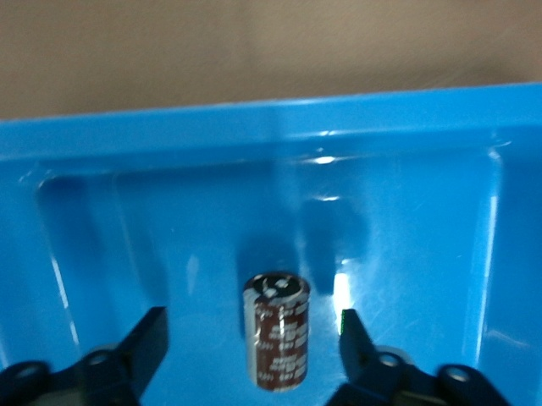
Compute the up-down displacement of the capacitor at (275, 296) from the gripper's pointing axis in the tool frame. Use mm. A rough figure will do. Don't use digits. twenty-five millimetres up
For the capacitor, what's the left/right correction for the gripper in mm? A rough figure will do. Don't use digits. eleven millimetres right
